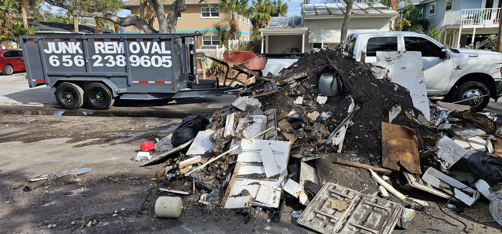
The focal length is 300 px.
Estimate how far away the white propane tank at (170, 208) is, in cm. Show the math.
Opposite edges: (154, 207), (182, 207)
Real size ≈ 35.9 cm
Apparent size = 182 − 154 = 28 px
Distance = focal length × real size ÷ apparent size = 300 × 35.9 ÷ 28 = 384.6 cm
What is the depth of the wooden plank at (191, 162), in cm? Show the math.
Opposite edges: (178, 165), (201, 158)
Real size ≈ 40.0 cm
Apparent size = √((201 − 178)² + (165 − 158)²) = 24 px
Distance = focal length × real size ÷ apparent size = 300 × 40.0 ÷ 24 = 500.0 cm
